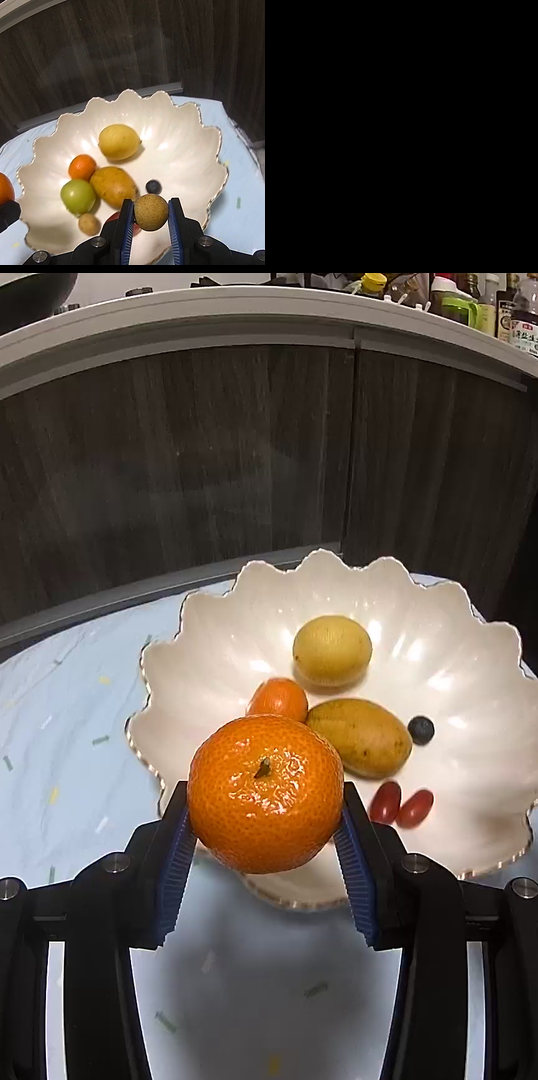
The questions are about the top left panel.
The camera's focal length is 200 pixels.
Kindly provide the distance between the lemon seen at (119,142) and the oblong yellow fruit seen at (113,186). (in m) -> 0.068 metres
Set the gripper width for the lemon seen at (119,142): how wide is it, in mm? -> 59 millimetres
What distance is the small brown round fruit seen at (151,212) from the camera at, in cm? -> 10.8 centimetres
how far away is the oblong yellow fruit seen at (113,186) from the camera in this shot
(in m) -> 0.237 metres
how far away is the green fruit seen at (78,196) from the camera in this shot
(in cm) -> 23.0 centimetres
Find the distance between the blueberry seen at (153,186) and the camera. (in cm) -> 25.5 centimetres
